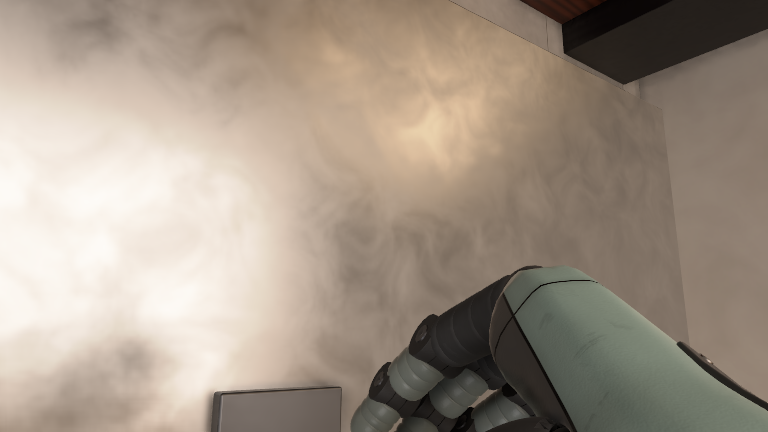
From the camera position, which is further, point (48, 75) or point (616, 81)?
point (616, 81)

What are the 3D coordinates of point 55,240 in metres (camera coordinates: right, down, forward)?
(-0.189, 0.014, 0.302)

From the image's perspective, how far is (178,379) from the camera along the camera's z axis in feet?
1.077

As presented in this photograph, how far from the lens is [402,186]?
46.6 centimetres

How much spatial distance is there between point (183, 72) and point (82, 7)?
69mm

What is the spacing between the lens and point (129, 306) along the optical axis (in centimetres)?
31.9

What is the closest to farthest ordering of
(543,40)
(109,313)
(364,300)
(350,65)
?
(109,313)
(364,300)
(350,65)
(543,40)

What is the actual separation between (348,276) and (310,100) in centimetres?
14.5

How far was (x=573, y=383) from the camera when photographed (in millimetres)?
95

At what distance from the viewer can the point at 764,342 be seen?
2.069 metres

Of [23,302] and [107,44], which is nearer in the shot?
[23,302]

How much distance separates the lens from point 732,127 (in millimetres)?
2272

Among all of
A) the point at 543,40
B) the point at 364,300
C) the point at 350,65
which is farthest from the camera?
the point at 543,40

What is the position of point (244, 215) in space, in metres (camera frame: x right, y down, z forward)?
(-0.099, 0.000, 0.373)

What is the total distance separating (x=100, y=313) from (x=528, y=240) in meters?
0.407

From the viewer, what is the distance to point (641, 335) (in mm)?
100

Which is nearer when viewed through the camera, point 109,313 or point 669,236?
point 109,313

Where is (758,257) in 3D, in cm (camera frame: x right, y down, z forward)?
(151.3, 16.8, 212.6)

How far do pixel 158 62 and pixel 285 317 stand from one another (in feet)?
0.643

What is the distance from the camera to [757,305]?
2.106 metres

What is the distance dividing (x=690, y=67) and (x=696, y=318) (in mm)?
1152

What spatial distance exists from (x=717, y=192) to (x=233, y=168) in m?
2.463

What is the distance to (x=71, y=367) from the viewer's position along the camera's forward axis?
29.6cm
